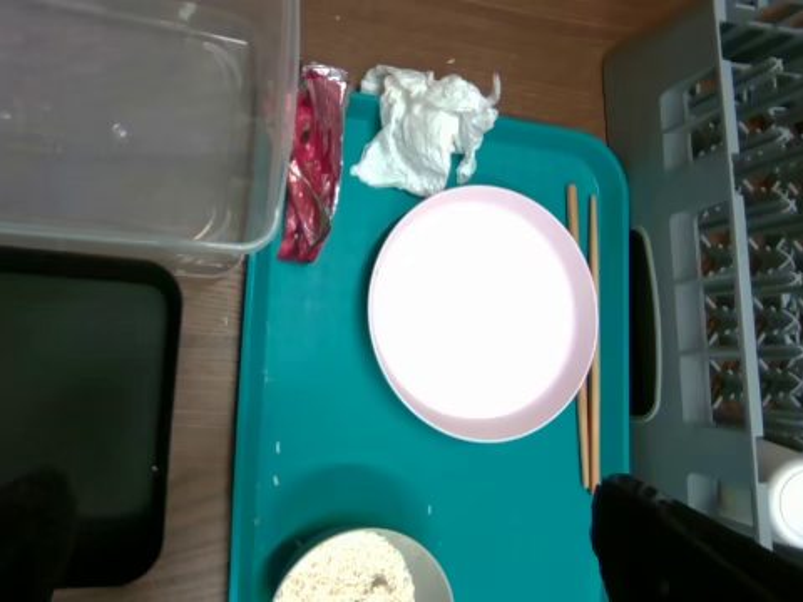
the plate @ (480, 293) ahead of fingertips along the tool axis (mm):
308
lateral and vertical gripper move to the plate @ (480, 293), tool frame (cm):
11.1 to the right, then 10.5 down
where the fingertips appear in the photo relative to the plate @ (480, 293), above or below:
below
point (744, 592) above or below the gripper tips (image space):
below
